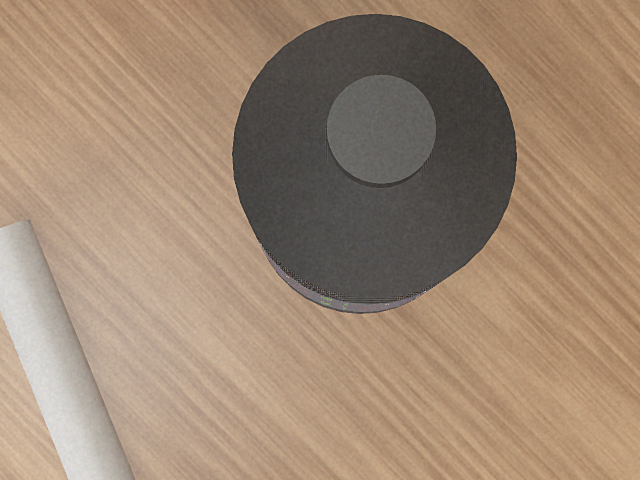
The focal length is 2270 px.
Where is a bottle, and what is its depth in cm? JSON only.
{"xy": [373, 160], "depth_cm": 62.1}
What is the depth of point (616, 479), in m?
0.93
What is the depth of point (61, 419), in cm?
90.3
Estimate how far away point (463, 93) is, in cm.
67.6
